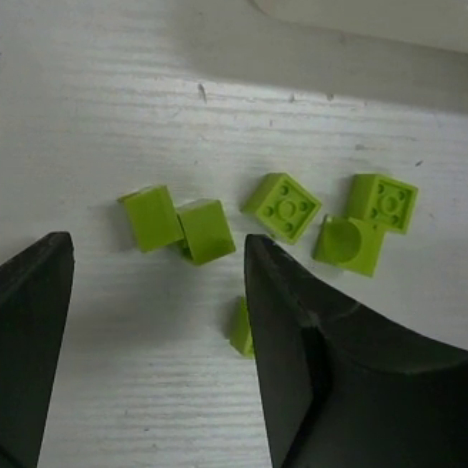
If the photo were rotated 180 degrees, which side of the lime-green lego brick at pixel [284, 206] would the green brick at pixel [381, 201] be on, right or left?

left

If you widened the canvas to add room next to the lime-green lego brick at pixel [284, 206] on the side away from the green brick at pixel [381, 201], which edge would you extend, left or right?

left

